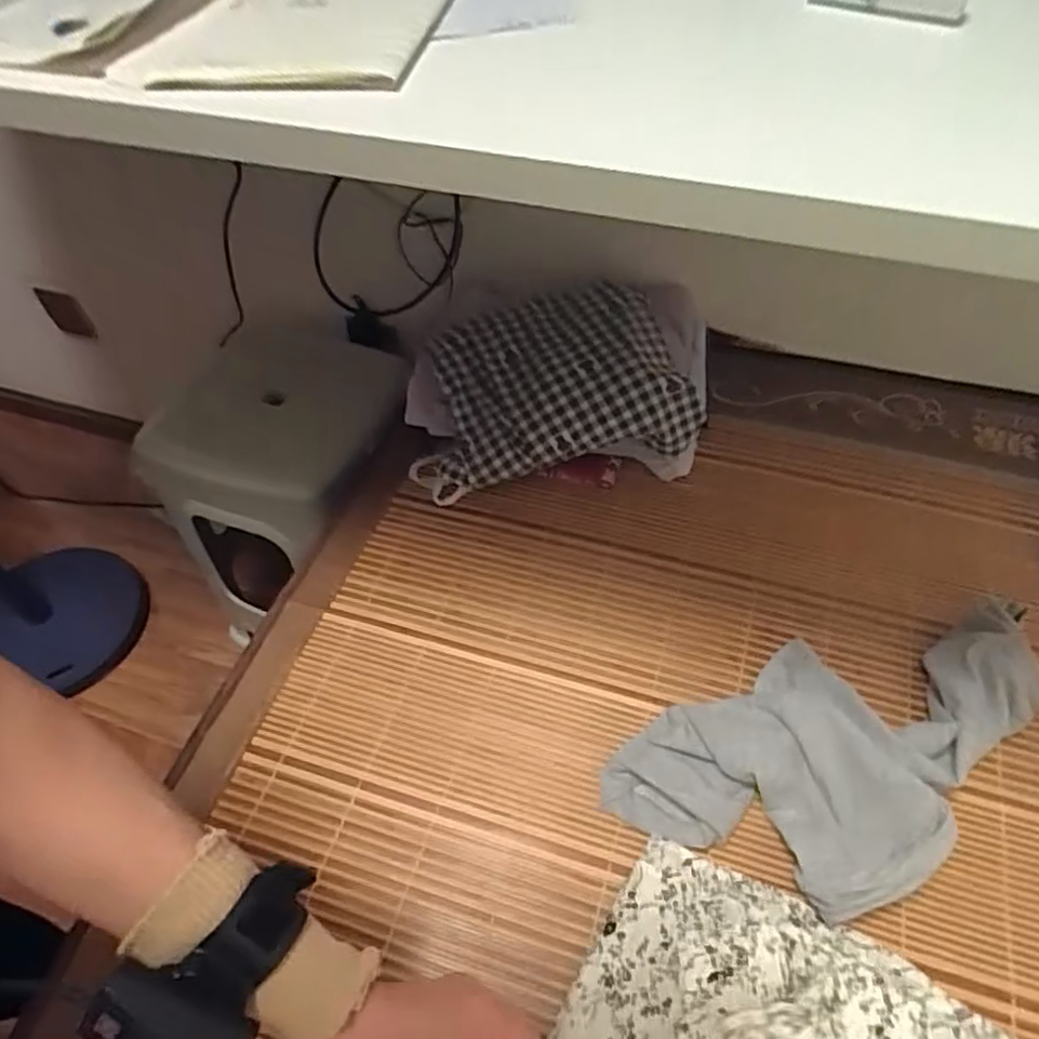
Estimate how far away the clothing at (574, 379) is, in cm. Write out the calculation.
Opposite edges: (405, 415), (706, 379)
Real span ≈ 32.6 cm
Span in pixels = √((706 - 405)² + (415 - 379)²) = 303 px
Focal length ≈ 680 px
Distance = focal length × real span / span in pixels = 680 × 32.6 / 303 = 73.2 cm
